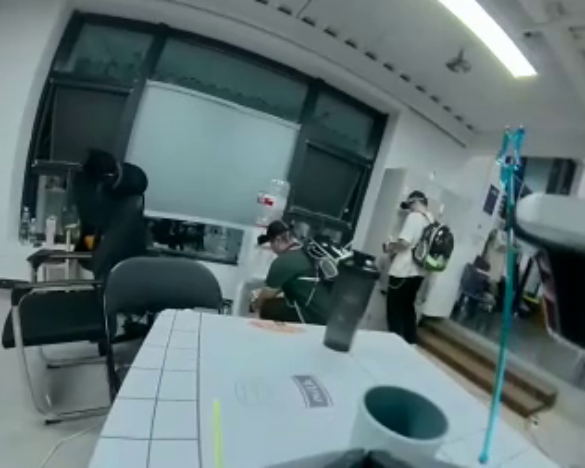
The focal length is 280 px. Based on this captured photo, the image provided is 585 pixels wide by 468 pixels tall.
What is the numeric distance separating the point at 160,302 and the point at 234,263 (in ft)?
7.250

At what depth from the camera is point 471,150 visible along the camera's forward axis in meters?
3.646

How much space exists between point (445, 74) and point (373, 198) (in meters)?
1.640

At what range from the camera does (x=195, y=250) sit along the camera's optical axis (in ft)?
10.457

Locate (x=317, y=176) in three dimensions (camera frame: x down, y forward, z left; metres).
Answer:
(-0.695, 3.456, -0.287)

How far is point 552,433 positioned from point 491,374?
86.3 centimetres

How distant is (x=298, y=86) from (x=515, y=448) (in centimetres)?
368.7

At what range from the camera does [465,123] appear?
11.591ft

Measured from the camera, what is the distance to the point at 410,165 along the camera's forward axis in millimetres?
3454

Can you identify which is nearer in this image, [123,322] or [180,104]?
[123,322]

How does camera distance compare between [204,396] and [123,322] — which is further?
[123,322]

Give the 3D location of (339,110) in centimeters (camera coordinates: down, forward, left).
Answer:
(-155.8, 347.8, -52.8)

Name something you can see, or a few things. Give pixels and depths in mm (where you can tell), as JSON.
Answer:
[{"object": "stick", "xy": [506, 302]}, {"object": "cup", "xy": [402, 417], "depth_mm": 209}]

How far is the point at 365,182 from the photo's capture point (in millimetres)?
3609

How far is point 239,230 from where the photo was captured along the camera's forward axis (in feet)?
10.780

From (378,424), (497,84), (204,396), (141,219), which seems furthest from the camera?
(497,84)

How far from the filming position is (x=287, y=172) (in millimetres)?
3364

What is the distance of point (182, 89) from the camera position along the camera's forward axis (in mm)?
2914
